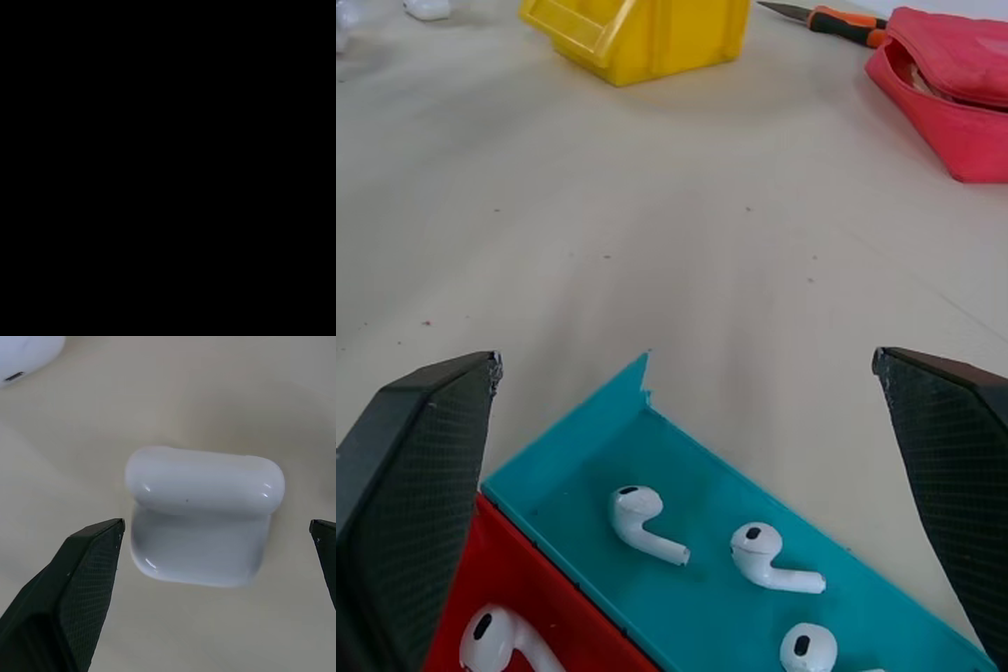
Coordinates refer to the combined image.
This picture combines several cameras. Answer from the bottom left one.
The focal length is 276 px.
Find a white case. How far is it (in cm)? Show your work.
Pixel: (205, 521)
Opposite edges: (134, 510), (269, 525)
Apparent span = sqrt((269 - 134)^2 + (525 - 510)^2) = 136 px
Real span: about 4.9 cm
Distance from the camera = focal length * real span / apparent span = 276 * 4.9 / 136 = 9.9 cm
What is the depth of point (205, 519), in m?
0.10
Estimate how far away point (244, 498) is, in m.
0.10
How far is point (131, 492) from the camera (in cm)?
9.8
